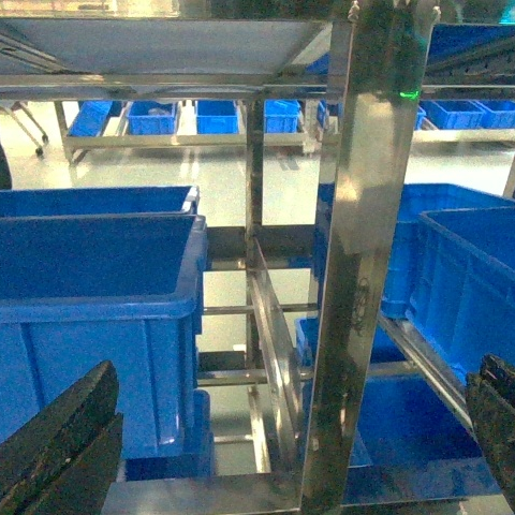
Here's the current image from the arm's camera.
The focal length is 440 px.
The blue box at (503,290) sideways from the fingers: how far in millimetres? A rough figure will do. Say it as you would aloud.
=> Right: two hundred forty-six millimetres
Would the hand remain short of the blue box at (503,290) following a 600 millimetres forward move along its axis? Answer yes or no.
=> No
